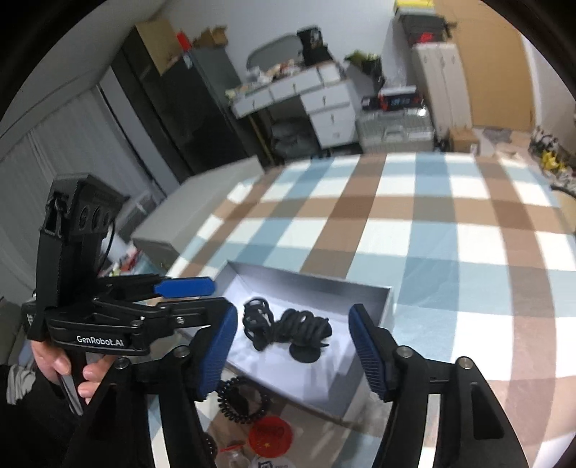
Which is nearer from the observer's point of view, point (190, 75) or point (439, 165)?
point (439, 165)

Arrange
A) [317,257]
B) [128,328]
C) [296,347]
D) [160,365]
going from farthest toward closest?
1. [317,257]
2. [296,347]
3. [128,328]
4. [160,365]

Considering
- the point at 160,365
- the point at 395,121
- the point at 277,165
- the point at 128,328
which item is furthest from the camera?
the point at 277,165

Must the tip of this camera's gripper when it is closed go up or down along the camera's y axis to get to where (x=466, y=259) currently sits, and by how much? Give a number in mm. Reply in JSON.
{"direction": "up", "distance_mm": 25}

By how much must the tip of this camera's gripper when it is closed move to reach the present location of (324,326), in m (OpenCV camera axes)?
(0.025, 0.029, 0.050)

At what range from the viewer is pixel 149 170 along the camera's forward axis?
2.529 meters

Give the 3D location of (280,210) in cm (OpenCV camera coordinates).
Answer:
(-2.6, -7.3, 41.3)

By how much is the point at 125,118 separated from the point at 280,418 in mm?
3399

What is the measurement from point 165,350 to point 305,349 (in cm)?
22.3

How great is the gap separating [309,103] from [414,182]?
4.571ft

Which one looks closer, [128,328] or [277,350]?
[128,328]

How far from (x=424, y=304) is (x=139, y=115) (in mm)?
3151

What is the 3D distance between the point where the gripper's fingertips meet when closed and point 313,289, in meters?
0.069

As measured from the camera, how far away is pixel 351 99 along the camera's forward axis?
1.250 meters

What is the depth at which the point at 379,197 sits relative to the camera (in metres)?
0.329

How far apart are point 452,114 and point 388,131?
51.1 cm

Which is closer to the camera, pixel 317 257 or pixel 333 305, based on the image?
pixel 333 305

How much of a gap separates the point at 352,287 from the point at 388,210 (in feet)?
0.599

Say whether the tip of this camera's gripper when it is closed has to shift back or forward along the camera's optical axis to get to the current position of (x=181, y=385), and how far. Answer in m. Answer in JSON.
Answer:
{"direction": "back", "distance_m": 0.074}

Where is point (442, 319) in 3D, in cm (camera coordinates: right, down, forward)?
(13.7, 6.5, 16.4)

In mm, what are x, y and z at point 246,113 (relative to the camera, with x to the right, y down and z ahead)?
(-397, -1126, 1567)

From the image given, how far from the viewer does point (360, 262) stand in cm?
25.5

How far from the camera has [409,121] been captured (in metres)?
0.983

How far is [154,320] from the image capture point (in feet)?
0.365

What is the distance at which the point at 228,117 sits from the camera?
5.370 feet

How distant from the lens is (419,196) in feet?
0.964

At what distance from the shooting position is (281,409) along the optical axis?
163 millimetres
